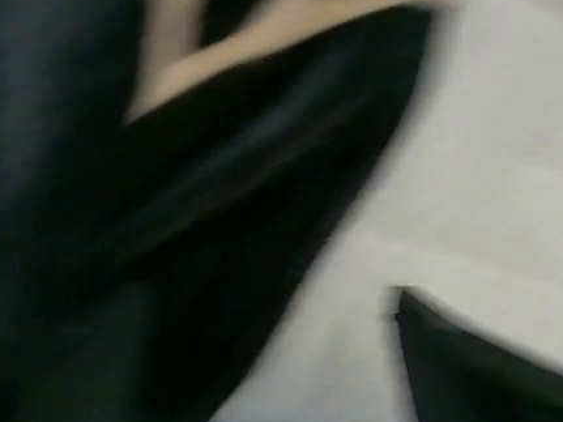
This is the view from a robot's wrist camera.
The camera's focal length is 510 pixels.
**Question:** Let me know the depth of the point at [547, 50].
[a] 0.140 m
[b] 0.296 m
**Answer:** [b] 0.296 m

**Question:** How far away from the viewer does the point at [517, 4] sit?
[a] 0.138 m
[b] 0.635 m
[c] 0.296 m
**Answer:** [c] 0.296 m

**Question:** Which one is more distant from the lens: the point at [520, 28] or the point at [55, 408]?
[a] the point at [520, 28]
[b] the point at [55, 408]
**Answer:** [a] the point at [520, 28]

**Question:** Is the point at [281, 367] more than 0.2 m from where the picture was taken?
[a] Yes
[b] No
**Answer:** [a] Yes

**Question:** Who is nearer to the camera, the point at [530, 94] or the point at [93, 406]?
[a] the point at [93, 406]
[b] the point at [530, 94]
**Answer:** [a] the point at [93, 406]

